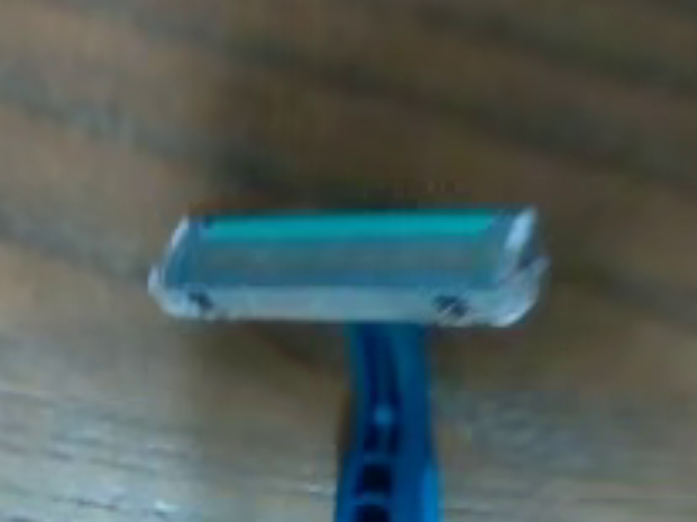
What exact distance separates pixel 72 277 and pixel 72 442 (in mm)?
20

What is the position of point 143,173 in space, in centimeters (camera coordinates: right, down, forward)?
(-2.4, -1.0, 13.0)

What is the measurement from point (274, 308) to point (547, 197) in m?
0.035

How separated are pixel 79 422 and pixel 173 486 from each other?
14 mm

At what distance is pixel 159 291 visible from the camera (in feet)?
0.416

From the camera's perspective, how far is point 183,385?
0.131m

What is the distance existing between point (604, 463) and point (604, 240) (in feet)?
0.088

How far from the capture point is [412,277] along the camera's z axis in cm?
11.4

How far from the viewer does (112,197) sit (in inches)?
5.12

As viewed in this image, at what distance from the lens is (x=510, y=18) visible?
129mm

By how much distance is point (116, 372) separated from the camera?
0.428 ft

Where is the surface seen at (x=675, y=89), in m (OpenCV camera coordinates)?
(0.038, -0.020, 0.129)

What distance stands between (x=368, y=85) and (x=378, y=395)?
0.036 meters

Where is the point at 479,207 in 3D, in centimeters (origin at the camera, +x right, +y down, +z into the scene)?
(1.5, -0.6, 12.9)

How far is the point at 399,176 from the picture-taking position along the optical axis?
0.129 meters

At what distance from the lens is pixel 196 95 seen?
12.9cm

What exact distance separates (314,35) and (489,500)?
59mm

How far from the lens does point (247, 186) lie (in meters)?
0.130
